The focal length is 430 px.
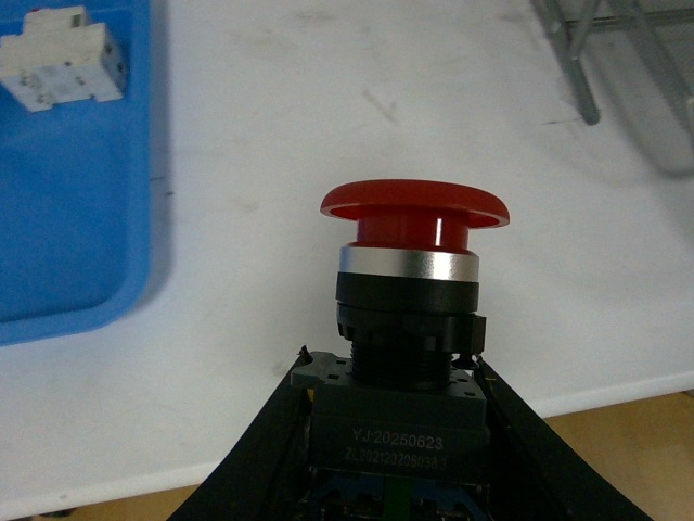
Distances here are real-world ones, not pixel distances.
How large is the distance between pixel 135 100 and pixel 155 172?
60mm

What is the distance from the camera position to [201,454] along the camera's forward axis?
245mm

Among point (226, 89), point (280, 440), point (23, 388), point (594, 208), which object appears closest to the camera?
point (280, 440)

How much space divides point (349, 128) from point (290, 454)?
0.296 metres

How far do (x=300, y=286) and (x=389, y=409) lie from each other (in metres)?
0.215

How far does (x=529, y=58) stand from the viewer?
0.365 meters

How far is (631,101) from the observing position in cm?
34.8

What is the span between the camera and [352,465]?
0.072m

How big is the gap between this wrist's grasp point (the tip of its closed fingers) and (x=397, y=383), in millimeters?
25

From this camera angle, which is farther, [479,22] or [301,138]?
[479,22]

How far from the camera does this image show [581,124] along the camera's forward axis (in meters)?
0.339

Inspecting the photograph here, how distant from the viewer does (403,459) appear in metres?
0.071

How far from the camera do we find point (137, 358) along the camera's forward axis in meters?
0.265

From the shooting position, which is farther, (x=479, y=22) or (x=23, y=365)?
(x=479, y=22)

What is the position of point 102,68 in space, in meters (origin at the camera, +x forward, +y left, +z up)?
(0.310, 0.177, 0.143)

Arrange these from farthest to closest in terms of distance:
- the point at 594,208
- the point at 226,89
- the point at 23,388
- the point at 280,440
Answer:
the point at 226,89, the point at 594,208, the point at 23,388, the point at 280,440

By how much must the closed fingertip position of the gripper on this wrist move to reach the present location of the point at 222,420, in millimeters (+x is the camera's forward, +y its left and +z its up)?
(151, 81, -68)

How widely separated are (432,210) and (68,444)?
0.267 meters

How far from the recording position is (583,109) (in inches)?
13.57

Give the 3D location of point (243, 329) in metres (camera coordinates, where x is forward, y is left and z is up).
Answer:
(0.273, 0.065, -0.039)

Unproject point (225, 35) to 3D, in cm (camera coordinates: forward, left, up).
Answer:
(36.9, 10.5, 19.9)

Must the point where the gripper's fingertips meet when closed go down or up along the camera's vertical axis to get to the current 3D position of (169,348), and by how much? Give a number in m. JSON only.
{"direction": "down", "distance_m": 0.030}

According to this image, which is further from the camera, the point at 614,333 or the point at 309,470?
the point at 614,333

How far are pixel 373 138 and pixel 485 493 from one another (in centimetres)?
28.8

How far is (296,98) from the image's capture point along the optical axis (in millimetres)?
343

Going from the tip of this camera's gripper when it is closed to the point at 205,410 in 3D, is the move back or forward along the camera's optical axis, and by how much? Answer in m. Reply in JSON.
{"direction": "forward", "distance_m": 0.153}

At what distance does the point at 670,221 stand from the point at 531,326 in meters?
0.136
